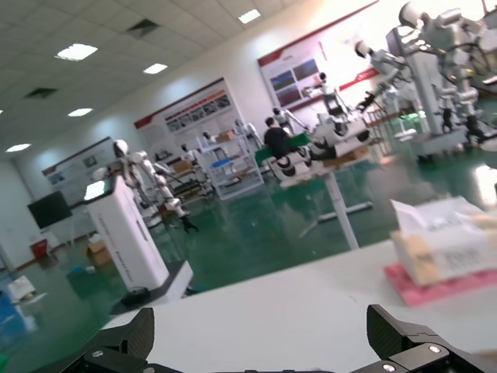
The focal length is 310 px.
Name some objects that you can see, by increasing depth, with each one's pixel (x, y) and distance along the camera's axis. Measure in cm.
1. tissue box: [436, 242], 48.7 cm
2. pink foam pad: [413, 294], 50.3 cm
3. white table: [313, 315], 59.0 cm
4. white robot base: [325, 139], 169.7 cm
5. white table: [342, 211], 180.2 cm
6. white robot base: [293, 165], 186.7 cm
7. white robot base: [114, 212], 214.6 cm
8. white robot base: [422, 145], 274.7 cm
9. cardboard box: [97, 252], 455.0 cm
10. white shelf rack: [241, 174], 547.2 cm
11. cardboard box: [181, 166], 592.5 cm
12. wall poster board: [296, 66], 593.3 cm
13. wall poster board: [211, 109], 641.8 cm
14. black monitor: [53, 208], 659.3 cm
15. wall poster board: [71, 176], 692.1 cm

